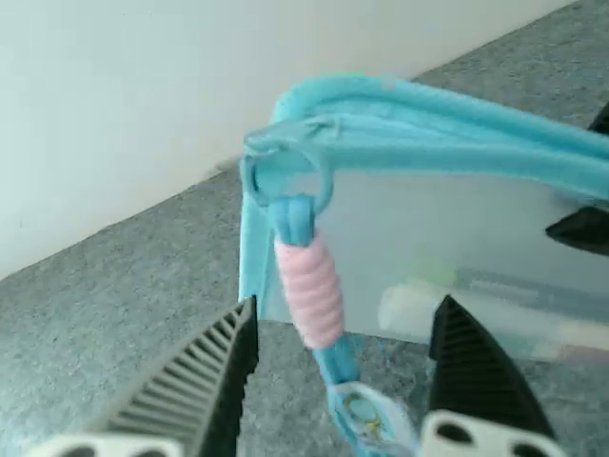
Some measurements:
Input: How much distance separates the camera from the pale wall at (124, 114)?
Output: 16.5 inches
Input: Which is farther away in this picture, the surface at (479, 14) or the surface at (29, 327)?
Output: The surface at (479, 14)
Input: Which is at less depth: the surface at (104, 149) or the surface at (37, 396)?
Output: The surface at (37, 396)
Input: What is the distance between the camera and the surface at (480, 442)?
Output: 2.8 inches
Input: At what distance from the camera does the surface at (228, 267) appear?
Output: 15.0 inches
